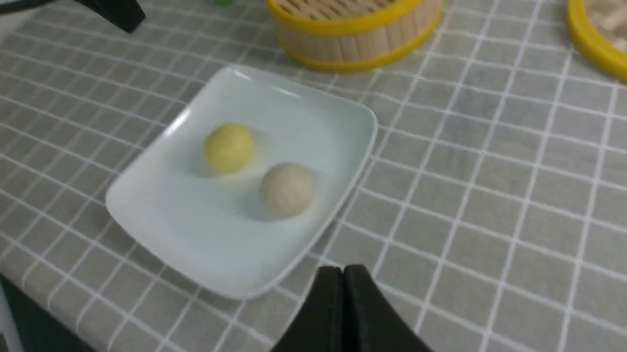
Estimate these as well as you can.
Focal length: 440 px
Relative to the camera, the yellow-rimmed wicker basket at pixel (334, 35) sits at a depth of 0.50 m.
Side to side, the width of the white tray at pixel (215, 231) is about 0.25 m.
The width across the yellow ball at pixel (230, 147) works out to 0.05 m.
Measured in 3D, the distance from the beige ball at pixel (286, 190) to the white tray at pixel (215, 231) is 0.09 m.
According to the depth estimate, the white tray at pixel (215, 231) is 0.45 m from the camera.
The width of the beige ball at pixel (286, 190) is 0.05 m.
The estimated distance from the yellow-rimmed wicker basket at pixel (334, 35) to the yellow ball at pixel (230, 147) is 0.17 m.
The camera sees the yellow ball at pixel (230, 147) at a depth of 0.46 m.
